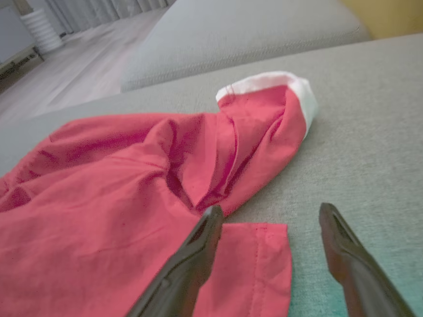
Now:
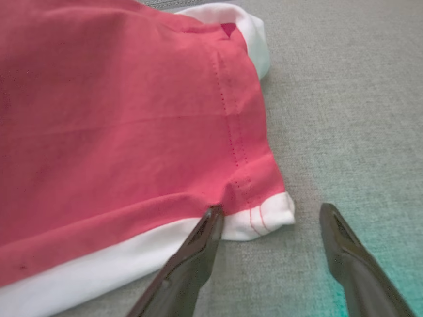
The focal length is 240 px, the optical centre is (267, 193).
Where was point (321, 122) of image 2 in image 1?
[363, 150]
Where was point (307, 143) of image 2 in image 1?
[354, 167]
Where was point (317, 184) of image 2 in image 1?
[366, 197]
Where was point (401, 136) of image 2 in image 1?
out of view
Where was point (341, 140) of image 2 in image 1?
[382, 164]
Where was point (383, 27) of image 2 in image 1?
[408, 70]
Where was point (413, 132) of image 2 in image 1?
out of view
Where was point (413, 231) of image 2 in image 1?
out of view
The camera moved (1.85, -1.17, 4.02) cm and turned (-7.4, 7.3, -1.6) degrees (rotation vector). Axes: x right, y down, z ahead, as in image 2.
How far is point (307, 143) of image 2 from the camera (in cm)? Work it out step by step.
Match in image 1: (354, 167)
Lens distortion: small
With the camera's turn undone = (354, 167) rotated by (7.4, -7.3, 1.6) degrees = (323, 139)
Shift in x = 323 - 307 = 16 px
Pixels from centre = 323 - 267 = 56 px
Depth = (focal length * move right - pixels from centre * move ahead) / shift = (240 * 1.85 - 56 * 4.02) / 16 = (444 - 225.12) / 16 = 218.88 / 16 = 13.7 cm
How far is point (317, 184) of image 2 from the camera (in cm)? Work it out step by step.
Match in image 1: (366, 197)
Lens distortion: small
With the camera's turn undone = (366, 197) rotated by (7.4, -7.3, 1.6) degrees = (333, 169)
Shift in x = 333 - 317 = 16 px
Pixels from centre = 333 - 267 = 66 px
Depth = (focal length * move right - pixels from centre * move ahead) / shift = (240 * 1.85 - 66 * 4.02) / 16 = (444 - 265.32) / 16 = 178.68 / 16 = 11.2 cm
